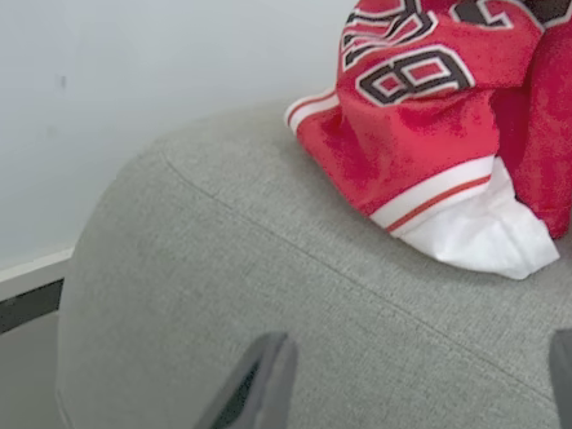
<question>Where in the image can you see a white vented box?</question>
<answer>Not in view</answer>
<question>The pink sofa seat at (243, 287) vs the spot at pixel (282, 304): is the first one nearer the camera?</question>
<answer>No pink sofa seat in this image</answer>
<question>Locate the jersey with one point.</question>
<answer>(446, 66)</answer>
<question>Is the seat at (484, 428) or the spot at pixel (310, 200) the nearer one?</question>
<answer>The seat at (484, 428)</answer>
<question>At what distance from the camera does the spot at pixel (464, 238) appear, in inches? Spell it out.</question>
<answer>Twelve inches</answer>
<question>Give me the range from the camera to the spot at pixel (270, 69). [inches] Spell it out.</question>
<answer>Thirty-three inches</answer>
